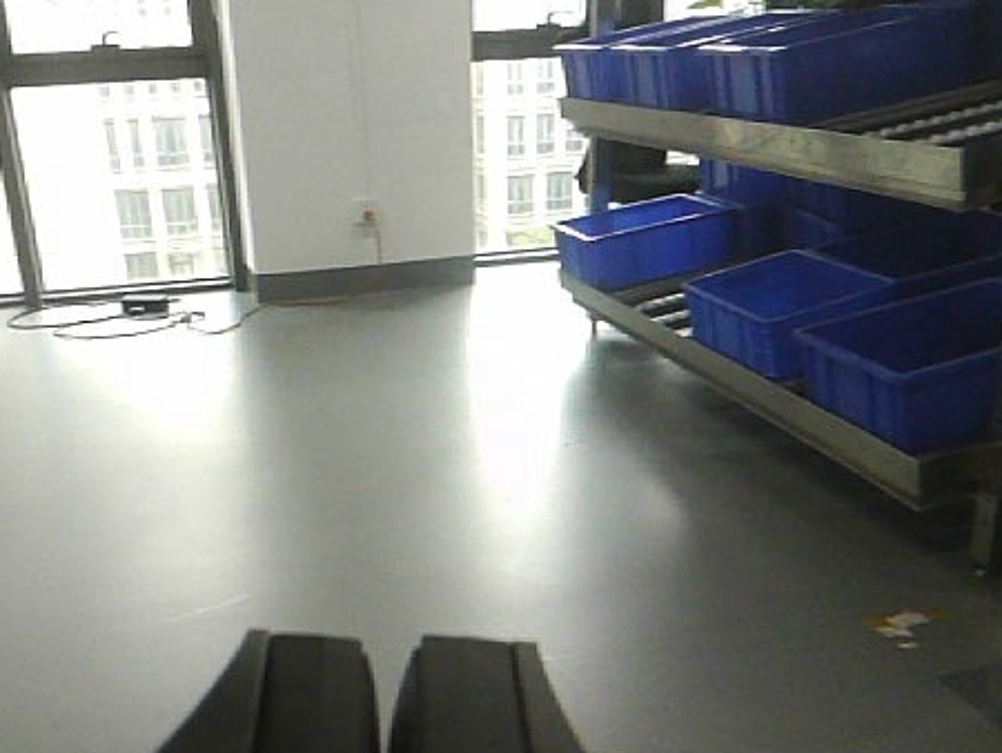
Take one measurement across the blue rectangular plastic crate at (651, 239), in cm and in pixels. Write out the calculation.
Actual span ≈ 49.5 cm
Endpoints: (562, 259), (743, 220)
Span in pixels = √((743 - 562)² + (259 - 220)²) = 185 px
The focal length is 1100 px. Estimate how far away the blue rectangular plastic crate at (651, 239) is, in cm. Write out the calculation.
Depth = focal length · actual span / span in pixels = 1100 · 49.5 / 185 = 294.3 cm
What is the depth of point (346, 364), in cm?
330.2
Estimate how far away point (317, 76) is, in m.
3.76
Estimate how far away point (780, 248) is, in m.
3.00
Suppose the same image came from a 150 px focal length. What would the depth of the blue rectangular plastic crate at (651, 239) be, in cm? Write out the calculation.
Depth = focal length · actual span / span in pixels = 150 · 49.5 / 185 = 40.1 cm
